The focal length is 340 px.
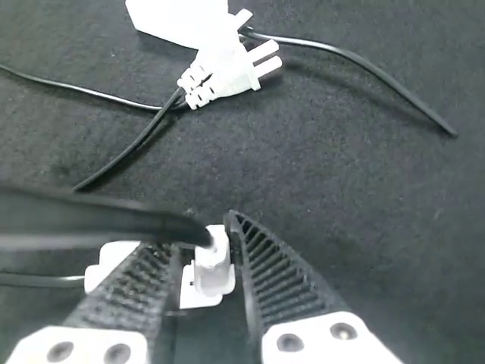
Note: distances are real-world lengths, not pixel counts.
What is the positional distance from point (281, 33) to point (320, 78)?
0.118 feet

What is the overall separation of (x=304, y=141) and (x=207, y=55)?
0.066 meters

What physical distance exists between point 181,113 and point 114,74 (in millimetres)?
46

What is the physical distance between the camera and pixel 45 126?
0.184m

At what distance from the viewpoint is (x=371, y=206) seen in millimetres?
161

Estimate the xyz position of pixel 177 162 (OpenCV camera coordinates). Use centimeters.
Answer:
(-3.1, -0.8, 17.3)

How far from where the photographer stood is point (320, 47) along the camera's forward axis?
0.182 meters

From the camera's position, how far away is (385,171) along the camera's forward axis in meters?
0.166

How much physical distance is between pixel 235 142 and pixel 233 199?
30mm

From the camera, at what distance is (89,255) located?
16.1 centimetres

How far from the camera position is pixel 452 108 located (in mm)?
175

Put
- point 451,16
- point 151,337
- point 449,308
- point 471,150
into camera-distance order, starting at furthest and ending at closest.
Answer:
point 451,16 > point 471,150 > point 449,308 > point 151,337

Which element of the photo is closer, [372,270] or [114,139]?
[372,270]

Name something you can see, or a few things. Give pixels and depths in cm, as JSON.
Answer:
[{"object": "white two-prong plug", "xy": [213, 274], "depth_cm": 12.0}]

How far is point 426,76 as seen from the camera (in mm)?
182

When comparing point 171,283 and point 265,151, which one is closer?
point 171,283

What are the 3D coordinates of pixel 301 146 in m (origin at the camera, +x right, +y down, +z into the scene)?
(0.032, -0.015, 0.173)

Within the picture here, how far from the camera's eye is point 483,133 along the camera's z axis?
17.0cm
